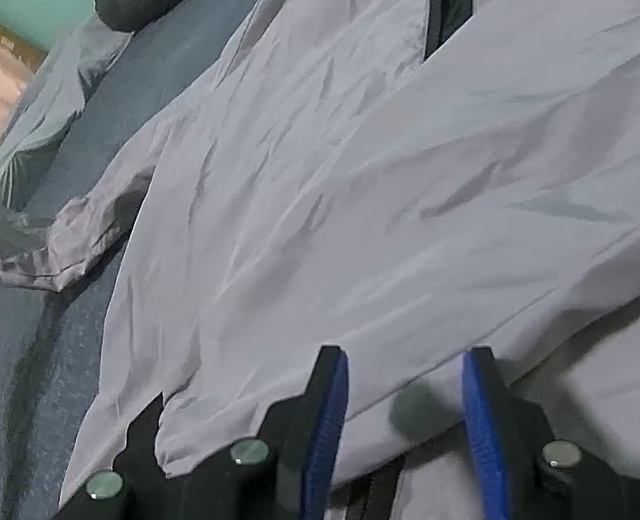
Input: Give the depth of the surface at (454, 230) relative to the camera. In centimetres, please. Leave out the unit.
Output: 15.9
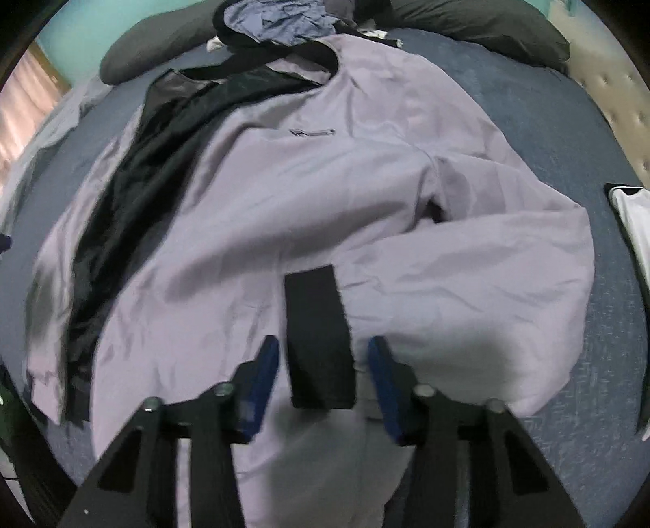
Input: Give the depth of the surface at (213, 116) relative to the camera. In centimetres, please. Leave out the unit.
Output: 23.2
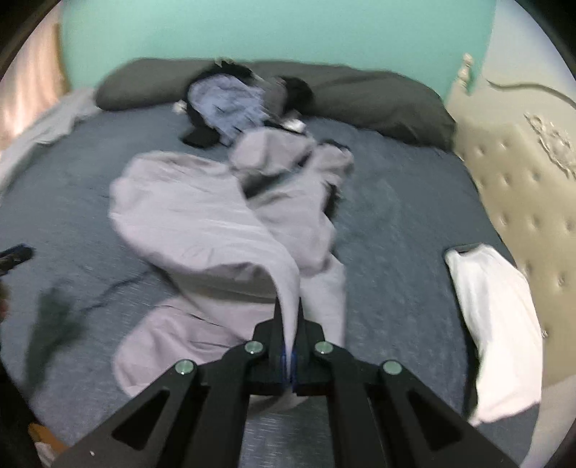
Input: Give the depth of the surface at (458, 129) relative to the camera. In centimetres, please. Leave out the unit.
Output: 59.2
